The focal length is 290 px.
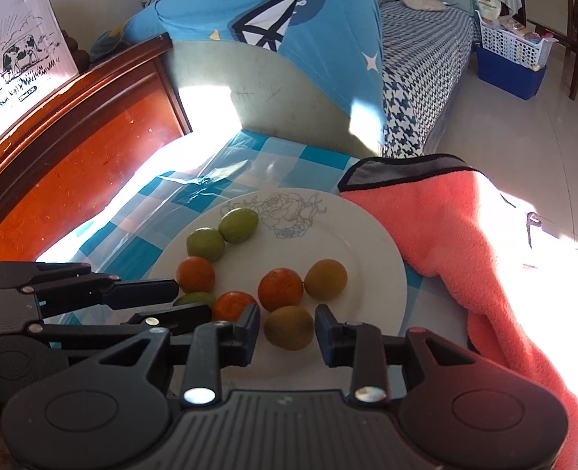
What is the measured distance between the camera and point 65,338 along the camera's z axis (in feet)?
0.313

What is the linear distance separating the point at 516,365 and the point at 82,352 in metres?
0.226

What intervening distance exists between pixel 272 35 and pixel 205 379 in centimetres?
31.4

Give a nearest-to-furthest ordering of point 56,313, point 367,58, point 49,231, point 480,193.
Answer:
point 56,313
point 480,193
point 367,58
point 49,231

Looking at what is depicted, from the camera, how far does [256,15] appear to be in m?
0.243

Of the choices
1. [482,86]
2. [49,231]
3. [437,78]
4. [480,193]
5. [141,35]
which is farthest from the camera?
[482,86]

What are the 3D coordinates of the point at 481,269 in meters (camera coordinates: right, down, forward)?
(0.124, 0.022, 0.156)

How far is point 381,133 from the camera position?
31.2 cm

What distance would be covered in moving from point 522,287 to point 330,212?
0.167m

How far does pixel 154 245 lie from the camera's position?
279mm

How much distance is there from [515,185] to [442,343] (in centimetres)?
93.3

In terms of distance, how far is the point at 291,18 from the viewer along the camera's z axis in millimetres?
231

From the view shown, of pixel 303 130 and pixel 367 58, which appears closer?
pixel 367 58

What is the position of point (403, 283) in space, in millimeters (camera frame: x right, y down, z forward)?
(79, 33, 186)

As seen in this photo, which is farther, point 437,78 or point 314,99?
point 437,78

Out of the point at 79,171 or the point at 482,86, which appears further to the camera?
the point at 482,86

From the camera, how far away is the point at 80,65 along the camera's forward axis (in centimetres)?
36.8

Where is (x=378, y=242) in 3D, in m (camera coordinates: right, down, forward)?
(0.069, 0.006, 0.216)

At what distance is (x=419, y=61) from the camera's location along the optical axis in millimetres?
457

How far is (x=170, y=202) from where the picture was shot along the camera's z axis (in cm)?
32.4

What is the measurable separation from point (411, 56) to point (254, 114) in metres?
0.345

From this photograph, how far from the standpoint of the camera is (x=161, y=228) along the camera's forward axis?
0.967 ft
